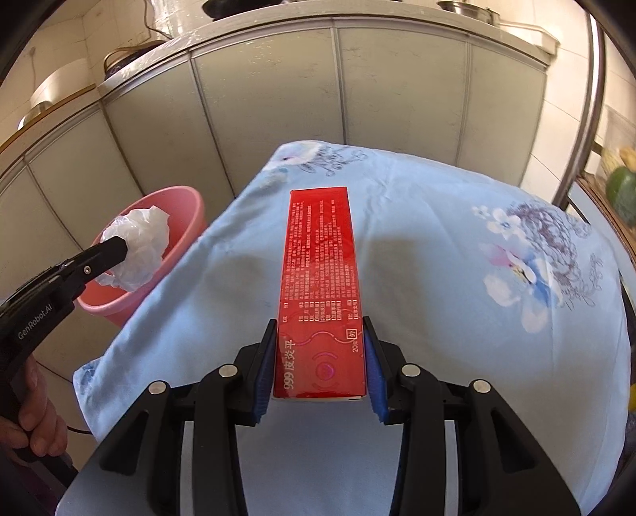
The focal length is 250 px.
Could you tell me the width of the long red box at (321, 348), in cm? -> It's about 3.9 centimeters across.
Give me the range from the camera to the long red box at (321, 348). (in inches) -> Close to 4.1 inches.
